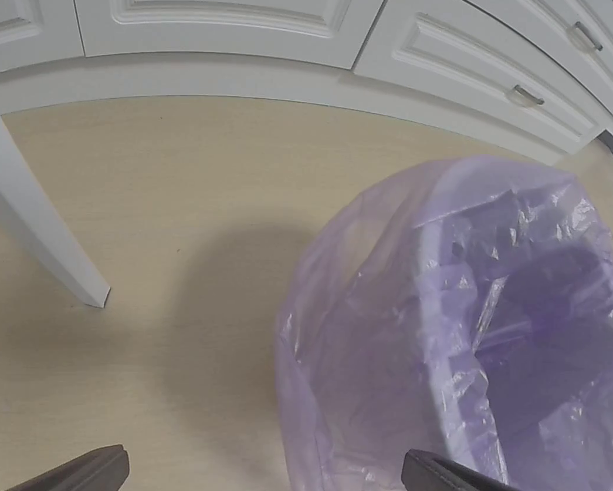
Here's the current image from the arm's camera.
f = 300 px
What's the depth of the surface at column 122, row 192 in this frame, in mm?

348 millimetres

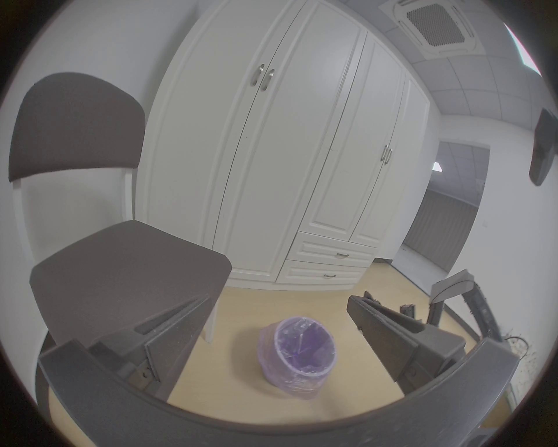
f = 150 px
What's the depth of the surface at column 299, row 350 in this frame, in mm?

467 millimetres

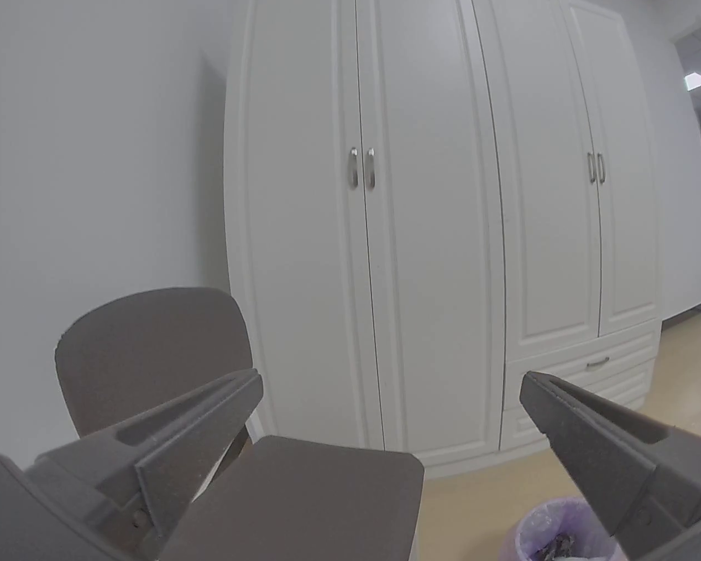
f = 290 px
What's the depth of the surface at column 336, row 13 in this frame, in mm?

649 millimetres

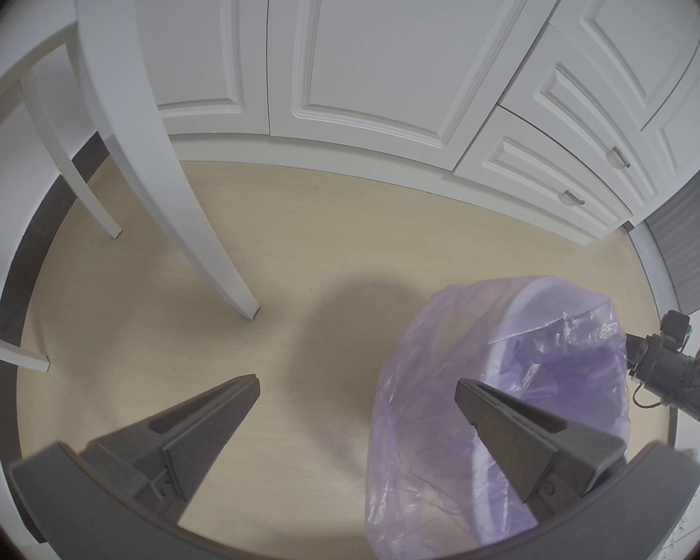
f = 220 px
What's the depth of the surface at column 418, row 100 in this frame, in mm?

303 millimetres

